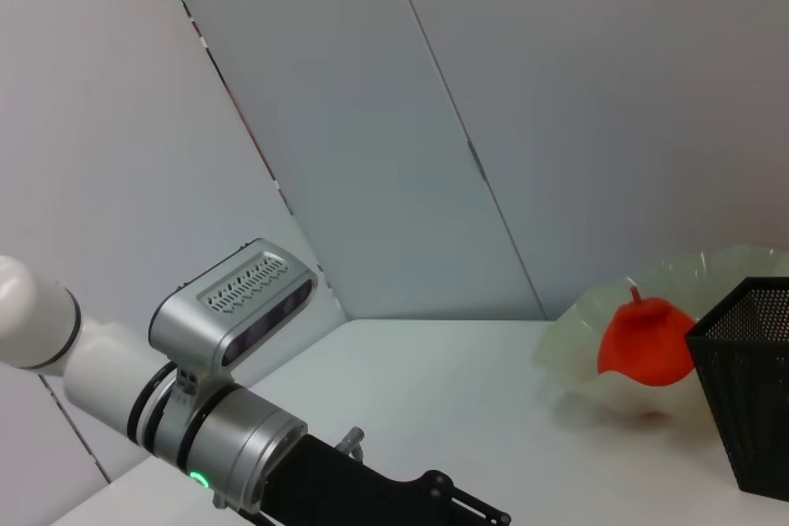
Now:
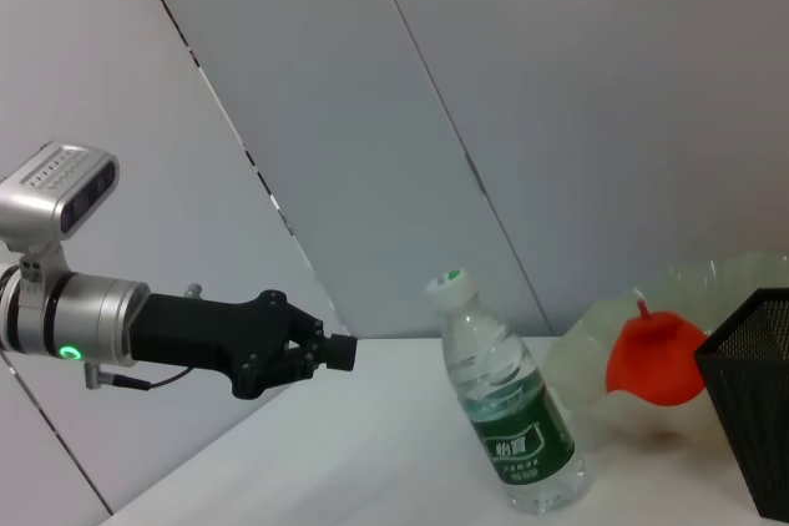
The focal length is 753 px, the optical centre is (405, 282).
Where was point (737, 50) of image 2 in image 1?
[735, 50]
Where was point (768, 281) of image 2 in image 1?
[755, 271]
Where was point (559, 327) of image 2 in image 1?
[551, 311]
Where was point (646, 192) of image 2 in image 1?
[642, 184]
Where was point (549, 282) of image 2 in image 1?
[543, 268]
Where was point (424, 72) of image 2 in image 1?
[430, 60]
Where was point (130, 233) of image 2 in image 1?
[133, 208]
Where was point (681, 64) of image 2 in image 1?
[680, 61]
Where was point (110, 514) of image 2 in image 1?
[107, 481]
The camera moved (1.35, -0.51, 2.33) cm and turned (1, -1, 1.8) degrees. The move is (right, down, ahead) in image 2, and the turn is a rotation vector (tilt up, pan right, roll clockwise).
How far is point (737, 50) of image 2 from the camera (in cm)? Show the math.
Same point in image 1: (735, 50)
Lens distortion: small
Corrected for the turn = (735, 50) rotated by (-1, 1, -1.8) degrees = (742, 52)
Disparity in x = 742 - 737 = 5 px, too small to triangulate
Depth: about 54.0 cm
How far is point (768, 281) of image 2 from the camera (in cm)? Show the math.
Same point in image 1: (755, 271)
Lens distortion: small
Corrected for the turn = (755, 271) rotated by (-1, 1, -1.8) degrees = (771, 273)
Disparity in y = 273 - 281 = -8 px, too small to triangulate
Depth: about 59.1 cm
